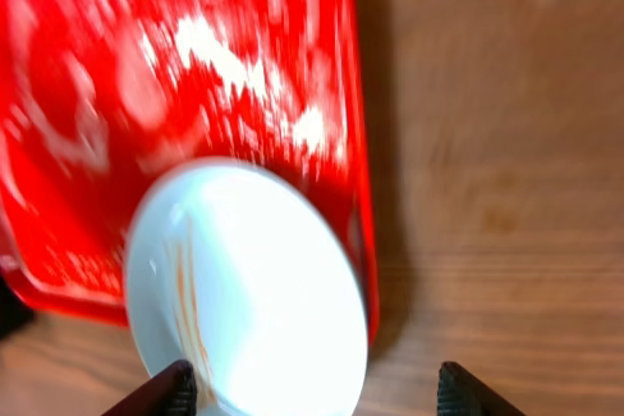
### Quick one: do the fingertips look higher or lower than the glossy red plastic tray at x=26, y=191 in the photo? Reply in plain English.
In the photo, the fingertips appear lower than the glossy red plastic tray at x=26, y=191.

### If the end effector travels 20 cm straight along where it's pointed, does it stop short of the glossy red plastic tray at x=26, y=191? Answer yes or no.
yes

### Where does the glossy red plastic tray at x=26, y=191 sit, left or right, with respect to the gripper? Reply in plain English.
I'd say left.

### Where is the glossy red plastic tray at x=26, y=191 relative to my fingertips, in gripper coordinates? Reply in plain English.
It's 25.9 cm left, 5.1 cm down and 27.2 cm forward in the gripper's frame.

